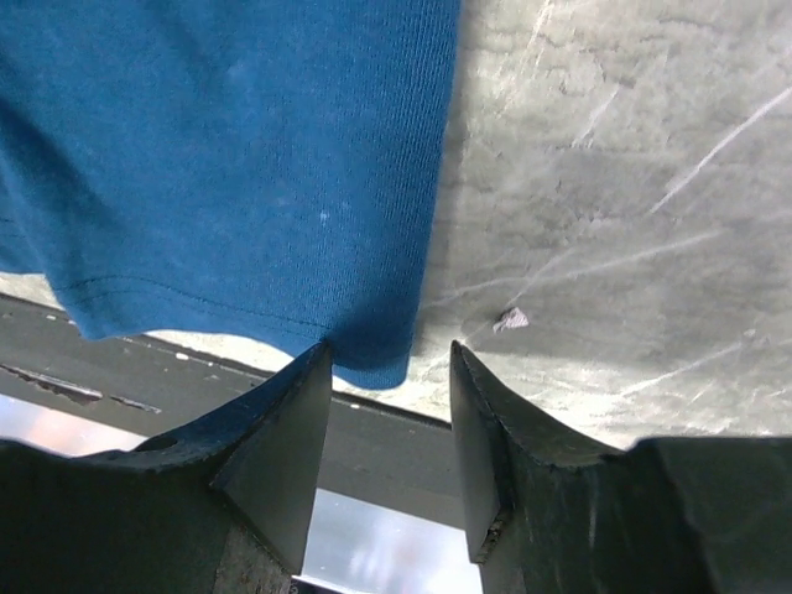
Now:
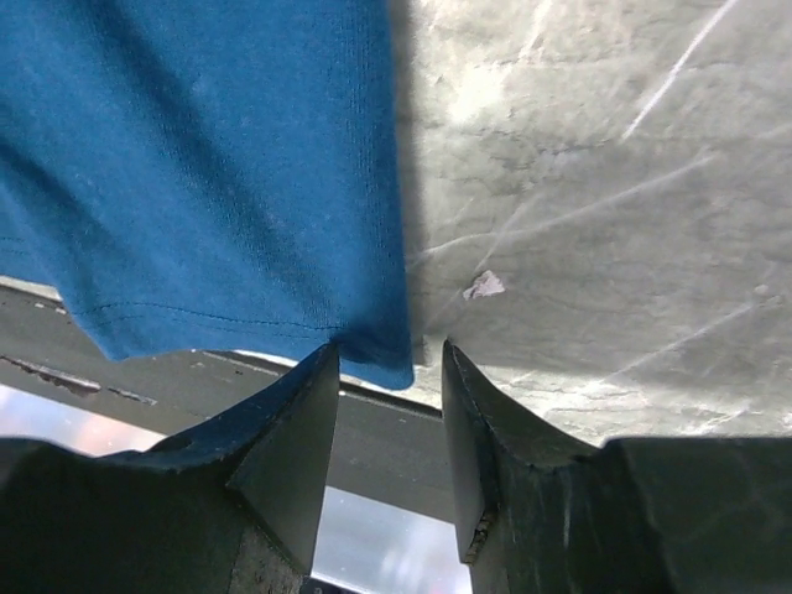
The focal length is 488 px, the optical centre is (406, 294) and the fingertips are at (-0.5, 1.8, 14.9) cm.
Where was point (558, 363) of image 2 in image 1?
[567, 385]
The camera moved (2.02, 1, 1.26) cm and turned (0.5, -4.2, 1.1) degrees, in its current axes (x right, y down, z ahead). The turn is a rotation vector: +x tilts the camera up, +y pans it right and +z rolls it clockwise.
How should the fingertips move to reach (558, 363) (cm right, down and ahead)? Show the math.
Match in image 1: (567, 385)
Lens distortion: small
Corrected for the turn = (567, 385) rotated by (-0.5, 4.2, -1.1) degrees = (610, 388)
Parallax in x = 610 - 558 = 52 px
Pixels from centre = 610 - 406 = 204 px
Depth = (focal length * move right - pixels from centre * move ahead) / parallax = (488 * 2.02 - 204 * 1.26) / 52 = (985.76 - 257.04) / 52 = 728.72 / 52 = 14.0 cm
Right of the camera = (x - centre x) * depth / focal length = (558 - 406) * 14.0 / 488 = 4.4 cm
Down from the camera = (y - centre y) * depth / focal length = (363 - 294) * 14.0 / 488 = 2.0 cm
Offset = (right, down, depth) - fingertips = (4.4, 2.0, 14.0) - (-0.5, 1.8, 14.9) = (4.9, 0.2, -0.9) cm
Would closing now pinch that exact spot? maybe
